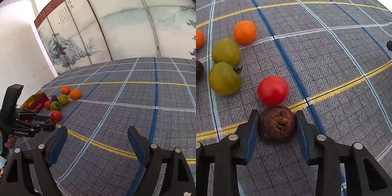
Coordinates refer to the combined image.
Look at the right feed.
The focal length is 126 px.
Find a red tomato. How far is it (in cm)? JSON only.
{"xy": [273, 90], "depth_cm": 11.4}
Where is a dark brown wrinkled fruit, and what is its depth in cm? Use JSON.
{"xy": [277, 124], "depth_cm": 10.3}
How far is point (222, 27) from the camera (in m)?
0.204
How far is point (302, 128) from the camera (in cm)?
9.0
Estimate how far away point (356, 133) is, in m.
0.116
